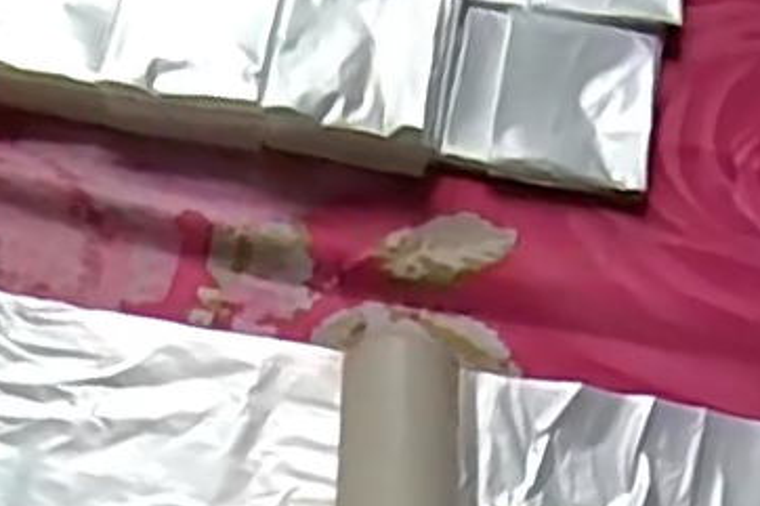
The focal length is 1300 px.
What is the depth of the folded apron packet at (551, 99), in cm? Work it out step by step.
Opposite edges: (451, 85), (653, 116)
True size ≈ 8.2 cm
Apparent size = √((653 - 451)² + (116 - 85)²) = 204 px
Distance = focal length · true size / apparent size = 1300 · 8.2 / 204 = 52.3 cm
